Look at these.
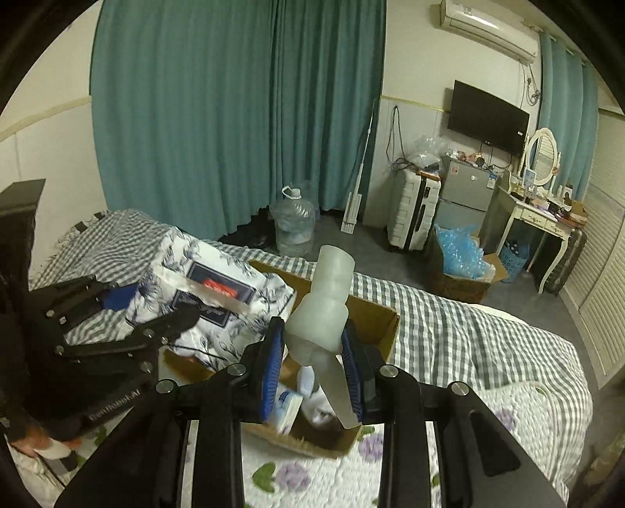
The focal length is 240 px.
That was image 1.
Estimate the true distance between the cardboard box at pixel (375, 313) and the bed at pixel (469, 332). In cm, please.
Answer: 25
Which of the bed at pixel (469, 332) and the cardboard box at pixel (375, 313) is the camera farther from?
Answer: bed
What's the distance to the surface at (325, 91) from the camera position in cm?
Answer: 160
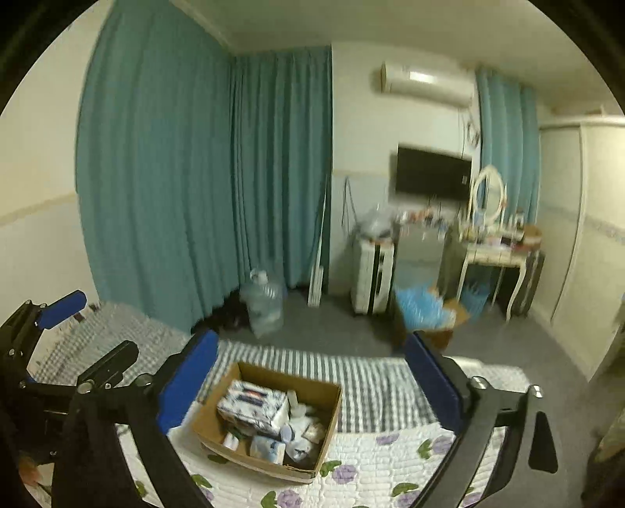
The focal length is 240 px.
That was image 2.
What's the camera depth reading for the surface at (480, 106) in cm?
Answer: 148
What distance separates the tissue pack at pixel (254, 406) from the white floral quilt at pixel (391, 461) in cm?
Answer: 28
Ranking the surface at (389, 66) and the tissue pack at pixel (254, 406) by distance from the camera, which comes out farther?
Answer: surface at (389, 66)
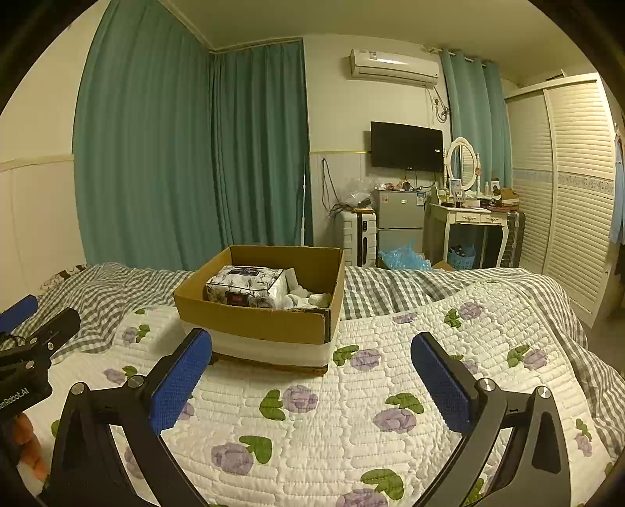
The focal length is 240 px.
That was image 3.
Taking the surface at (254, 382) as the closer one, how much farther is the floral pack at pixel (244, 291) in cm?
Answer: 6
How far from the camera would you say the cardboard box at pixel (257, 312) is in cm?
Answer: 26
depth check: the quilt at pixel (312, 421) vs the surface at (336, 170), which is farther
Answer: surface at (336, 170)
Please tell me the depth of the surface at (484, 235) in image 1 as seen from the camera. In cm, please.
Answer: 163
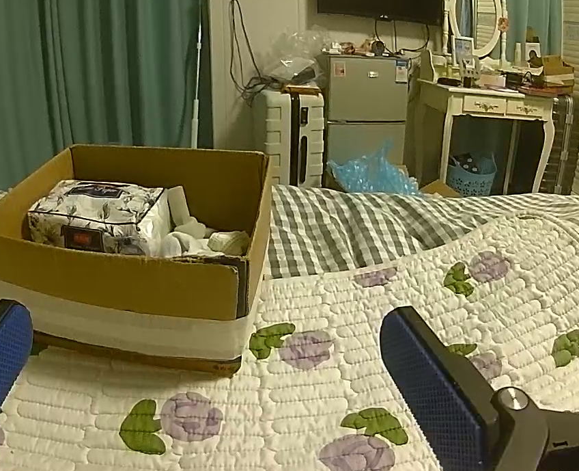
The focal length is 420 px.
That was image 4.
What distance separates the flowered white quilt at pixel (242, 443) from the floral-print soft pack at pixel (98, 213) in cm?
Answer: 22
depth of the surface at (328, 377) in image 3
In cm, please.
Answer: 30
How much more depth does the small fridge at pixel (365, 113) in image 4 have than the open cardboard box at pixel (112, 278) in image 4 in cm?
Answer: 155
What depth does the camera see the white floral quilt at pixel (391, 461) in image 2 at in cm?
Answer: 32
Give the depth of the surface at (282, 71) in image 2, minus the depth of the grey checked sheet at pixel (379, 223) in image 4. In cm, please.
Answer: 118
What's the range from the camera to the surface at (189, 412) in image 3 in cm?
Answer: 23
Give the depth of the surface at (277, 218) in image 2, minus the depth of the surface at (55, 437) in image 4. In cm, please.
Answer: 191
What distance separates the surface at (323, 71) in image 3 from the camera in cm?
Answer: 173
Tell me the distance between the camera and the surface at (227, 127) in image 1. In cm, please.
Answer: 130
